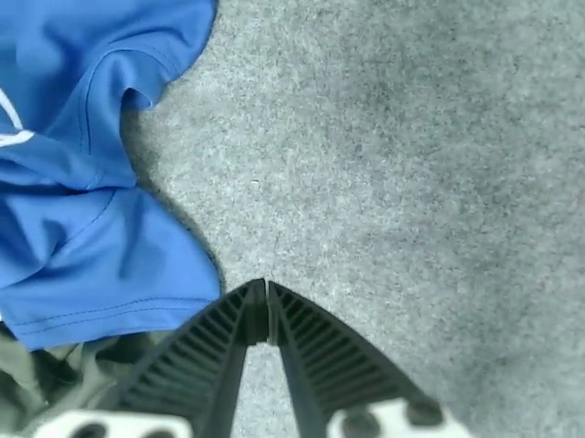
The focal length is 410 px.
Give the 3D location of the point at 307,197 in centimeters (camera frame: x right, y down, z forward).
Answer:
(1.0, -1.3, 23.4)

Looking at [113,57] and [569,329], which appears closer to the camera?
[113,57]

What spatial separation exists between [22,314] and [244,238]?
115 mm

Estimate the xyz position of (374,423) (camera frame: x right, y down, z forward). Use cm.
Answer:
(1.5, 3.6, 7.2)

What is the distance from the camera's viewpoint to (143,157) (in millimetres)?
233

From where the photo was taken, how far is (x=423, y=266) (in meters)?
0.239

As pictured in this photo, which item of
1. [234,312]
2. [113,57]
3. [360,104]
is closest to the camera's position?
[234,312]

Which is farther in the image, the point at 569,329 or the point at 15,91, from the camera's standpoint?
the point at 569,329

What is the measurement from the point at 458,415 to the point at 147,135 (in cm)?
25.0

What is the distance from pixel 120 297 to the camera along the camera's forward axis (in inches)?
8.66

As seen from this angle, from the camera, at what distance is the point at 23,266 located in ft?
0.601

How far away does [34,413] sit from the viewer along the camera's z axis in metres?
0.230

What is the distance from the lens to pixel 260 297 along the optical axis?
0.123 m

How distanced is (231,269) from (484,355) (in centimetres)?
15.9

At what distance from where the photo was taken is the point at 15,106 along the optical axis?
20.5 centimetres

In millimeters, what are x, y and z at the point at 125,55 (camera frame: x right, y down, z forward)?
(-80, -80, 201)

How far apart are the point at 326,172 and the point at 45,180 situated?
0.138 metres

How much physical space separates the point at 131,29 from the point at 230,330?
0.568 feet

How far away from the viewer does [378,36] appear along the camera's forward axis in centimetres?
21.7

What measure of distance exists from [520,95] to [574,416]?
0.648 feet

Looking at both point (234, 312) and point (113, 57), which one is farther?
point (113, 57)

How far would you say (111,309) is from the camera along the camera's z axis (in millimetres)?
222

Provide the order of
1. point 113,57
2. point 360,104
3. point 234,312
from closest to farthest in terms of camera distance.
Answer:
point 234,312 < point 113,57 < point 360,104
